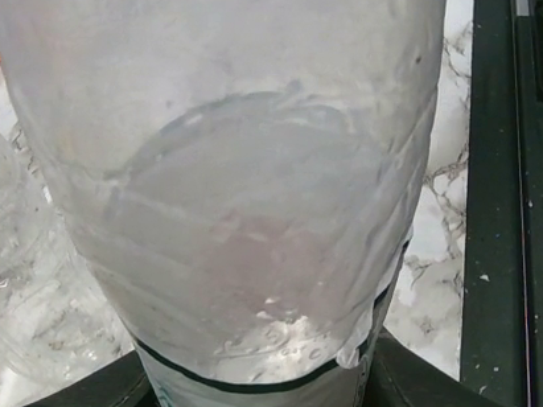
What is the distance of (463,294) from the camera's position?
0.291 meters

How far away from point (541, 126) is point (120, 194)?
1.229 ft

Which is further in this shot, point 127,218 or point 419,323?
point 419,323

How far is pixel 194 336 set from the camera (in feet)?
0.216

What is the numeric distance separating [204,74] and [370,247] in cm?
3.0

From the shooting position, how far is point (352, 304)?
0.225ft

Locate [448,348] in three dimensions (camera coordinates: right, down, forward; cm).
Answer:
(9.7, 7.9, 27.1)

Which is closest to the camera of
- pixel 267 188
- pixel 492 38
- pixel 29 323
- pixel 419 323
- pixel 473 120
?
pixel 267 188

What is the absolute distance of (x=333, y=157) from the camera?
0.061 metres

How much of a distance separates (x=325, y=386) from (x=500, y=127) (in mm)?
350

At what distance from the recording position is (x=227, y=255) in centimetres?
6.1

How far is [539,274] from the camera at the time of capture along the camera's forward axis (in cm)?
29.4

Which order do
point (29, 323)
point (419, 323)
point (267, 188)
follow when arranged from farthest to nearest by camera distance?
point (419, 323)
point (29, 323)
point (267, 188)

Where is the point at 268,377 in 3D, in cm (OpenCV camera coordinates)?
(0.0, 2.3, 6.7)

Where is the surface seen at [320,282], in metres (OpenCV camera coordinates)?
(0.006, 0.010, 0.065)

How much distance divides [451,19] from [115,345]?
1.236ft

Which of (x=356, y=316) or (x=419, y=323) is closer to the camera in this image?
(x=356, y=316)

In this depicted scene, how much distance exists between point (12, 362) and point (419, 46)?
0.283m

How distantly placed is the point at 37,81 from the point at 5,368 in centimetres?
29.4

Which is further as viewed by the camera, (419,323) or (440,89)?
(440,89)

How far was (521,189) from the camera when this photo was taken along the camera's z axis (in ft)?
1.107

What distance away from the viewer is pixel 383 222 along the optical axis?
0.218 ft

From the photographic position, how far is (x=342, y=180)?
0.062 metres
